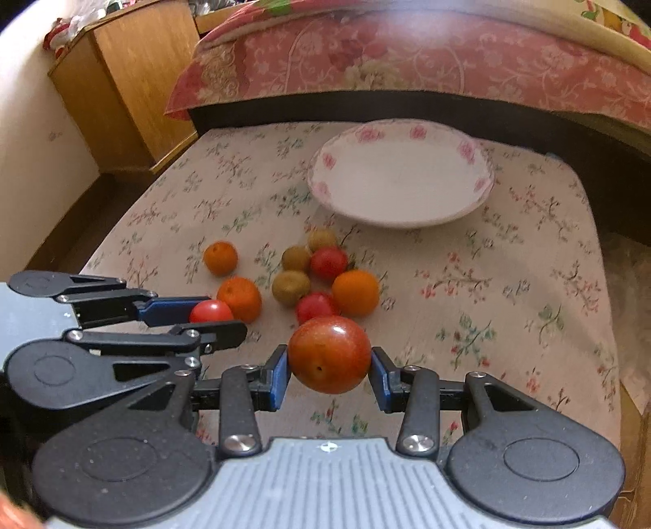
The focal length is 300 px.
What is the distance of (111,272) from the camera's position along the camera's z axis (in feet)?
0.996

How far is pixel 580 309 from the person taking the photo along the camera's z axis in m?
0.178

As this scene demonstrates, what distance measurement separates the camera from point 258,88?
0.390 meters

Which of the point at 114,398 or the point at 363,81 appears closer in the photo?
the point at 114,398

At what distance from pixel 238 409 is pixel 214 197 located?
330 mm

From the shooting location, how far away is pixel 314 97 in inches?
14.80

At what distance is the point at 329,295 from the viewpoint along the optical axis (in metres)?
0.217

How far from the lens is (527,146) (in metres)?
0.301

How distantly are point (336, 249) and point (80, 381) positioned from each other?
19.2cm

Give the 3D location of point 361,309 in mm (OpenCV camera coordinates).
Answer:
(23, 18, 210)

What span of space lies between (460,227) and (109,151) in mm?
1115

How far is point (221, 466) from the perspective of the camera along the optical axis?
4.9cm

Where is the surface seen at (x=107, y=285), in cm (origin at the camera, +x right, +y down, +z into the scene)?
(-14.2, 0.1, 15.7)

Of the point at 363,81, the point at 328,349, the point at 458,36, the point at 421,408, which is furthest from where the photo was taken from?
the point at 363,81

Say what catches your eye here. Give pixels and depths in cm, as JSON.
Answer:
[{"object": "big tomato", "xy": [330, 354], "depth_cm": 12.2}, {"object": "cabinet", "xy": [138, 81], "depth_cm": 58.0}]

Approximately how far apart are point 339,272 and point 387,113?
264 millimetres

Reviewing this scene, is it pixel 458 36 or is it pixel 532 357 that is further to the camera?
pixel 458 36

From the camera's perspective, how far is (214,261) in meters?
0.256
